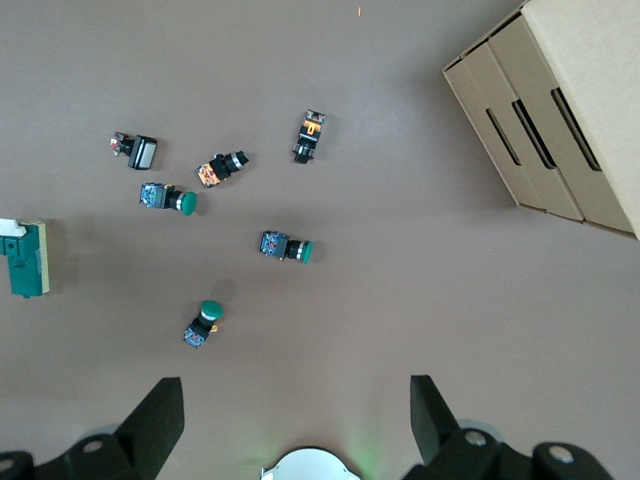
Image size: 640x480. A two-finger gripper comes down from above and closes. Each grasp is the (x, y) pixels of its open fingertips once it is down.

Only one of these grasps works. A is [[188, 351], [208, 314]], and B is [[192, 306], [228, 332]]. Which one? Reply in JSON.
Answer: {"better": "B", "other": "finger_hits_object"}

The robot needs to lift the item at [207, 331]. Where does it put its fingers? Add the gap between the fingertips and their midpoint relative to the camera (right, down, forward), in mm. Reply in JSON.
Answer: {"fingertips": [[189, 307], [225, 338]], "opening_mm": 81, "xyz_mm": [-196, 138, 658]}

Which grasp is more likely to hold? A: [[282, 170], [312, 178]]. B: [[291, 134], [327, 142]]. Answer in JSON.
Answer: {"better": "B", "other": "misses"}

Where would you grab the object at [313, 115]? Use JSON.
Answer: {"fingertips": [[293, 133], [324, 144]]}

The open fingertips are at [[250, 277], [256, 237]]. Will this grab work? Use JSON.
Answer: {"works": false, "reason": "slips"}

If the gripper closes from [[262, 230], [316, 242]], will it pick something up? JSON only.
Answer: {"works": true}

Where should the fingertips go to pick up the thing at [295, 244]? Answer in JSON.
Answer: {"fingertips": [[283, 261], [290, 227]]}

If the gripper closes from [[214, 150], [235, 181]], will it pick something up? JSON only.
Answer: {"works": true}

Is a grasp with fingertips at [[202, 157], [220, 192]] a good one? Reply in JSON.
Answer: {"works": true}

